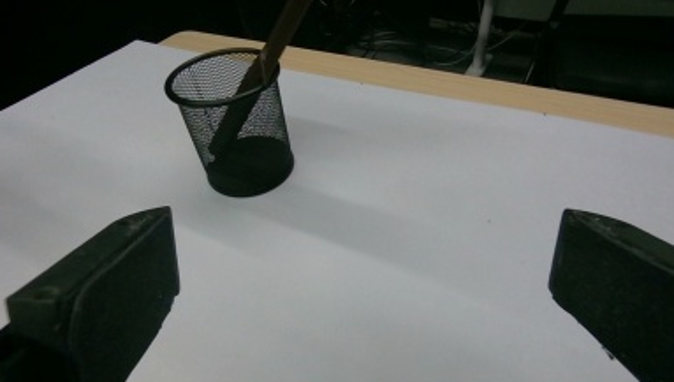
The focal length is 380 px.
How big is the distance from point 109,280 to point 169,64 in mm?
550

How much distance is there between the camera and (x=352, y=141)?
0.381 meters

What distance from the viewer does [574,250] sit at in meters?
0.081

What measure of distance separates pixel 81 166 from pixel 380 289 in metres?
0.329

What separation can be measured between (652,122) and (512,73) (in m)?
1.418

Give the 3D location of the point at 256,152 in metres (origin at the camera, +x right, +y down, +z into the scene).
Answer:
(-0.066, -0.031, 0.310)

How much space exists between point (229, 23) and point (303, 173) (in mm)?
1468

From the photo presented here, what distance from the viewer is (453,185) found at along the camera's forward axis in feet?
1.077

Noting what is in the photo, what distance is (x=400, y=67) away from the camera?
0.524 m

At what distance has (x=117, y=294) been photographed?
6.2 cm

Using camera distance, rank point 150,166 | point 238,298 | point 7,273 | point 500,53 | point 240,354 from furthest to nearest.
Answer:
1. point 500,53
2. point 150,166
3. point 7,273
4. point 238,298
5. point 240,354

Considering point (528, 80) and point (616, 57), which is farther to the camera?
point (528, 80)

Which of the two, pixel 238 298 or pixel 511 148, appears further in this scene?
pixel 511 148

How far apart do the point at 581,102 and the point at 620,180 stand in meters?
0.154

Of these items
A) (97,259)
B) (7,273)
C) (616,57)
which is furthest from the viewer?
(616,57)

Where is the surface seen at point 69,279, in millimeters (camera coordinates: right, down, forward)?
(-40, 13, 56)

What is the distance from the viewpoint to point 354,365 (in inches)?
9.00

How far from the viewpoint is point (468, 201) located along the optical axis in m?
0.314

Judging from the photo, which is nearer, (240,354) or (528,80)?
(240,354)

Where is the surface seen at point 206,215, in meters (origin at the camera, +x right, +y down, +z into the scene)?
(-0.111, 0.021, 0.324)

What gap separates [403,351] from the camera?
0.763 ft

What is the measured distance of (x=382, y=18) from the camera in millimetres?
2049
